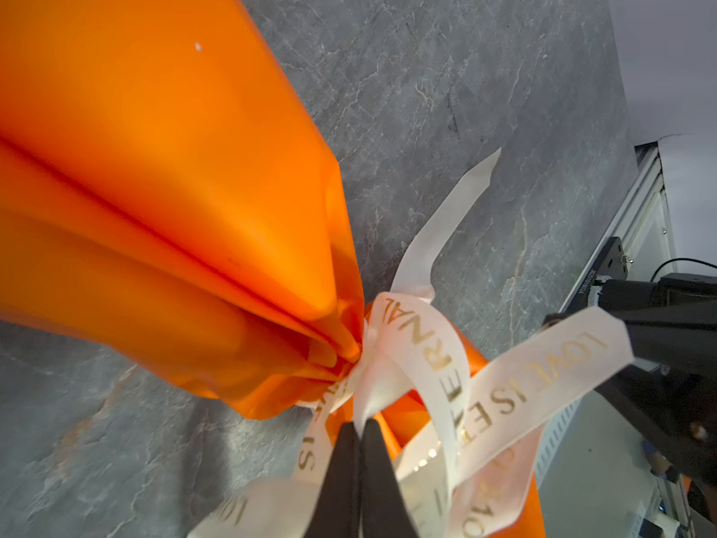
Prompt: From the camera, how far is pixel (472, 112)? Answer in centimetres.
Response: 26.7 cm.

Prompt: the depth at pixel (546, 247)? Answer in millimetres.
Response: It's about 344 mm away.

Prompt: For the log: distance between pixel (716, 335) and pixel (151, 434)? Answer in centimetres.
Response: About 25.6 cm.

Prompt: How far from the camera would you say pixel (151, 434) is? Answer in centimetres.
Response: Approximately 15.3 cm.

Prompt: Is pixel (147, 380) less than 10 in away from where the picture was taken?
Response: Yes.

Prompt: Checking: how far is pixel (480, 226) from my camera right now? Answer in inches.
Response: I'd estimate 11.1 in.

